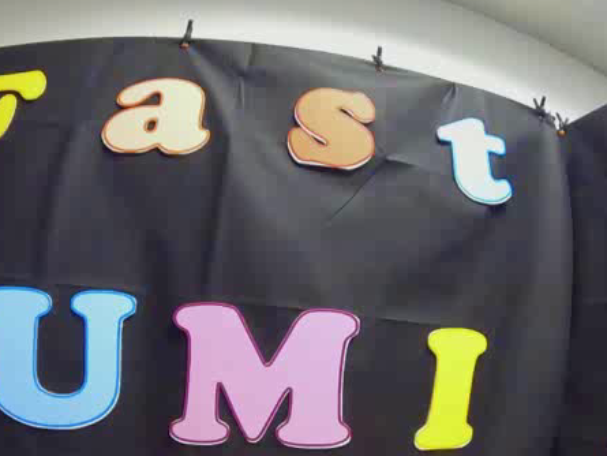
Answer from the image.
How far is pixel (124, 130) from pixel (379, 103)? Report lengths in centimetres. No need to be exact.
roughly 55 centimetres
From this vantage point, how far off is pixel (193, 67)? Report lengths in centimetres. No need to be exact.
roughly 86 centimetres
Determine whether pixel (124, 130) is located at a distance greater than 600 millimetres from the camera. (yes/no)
yes
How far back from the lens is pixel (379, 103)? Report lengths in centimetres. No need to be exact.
roughly 96 centimetres
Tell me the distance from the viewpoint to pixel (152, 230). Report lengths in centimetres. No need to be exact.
roughly 72 centimetres
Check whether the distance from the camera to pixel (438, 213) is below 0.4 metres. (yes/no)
no
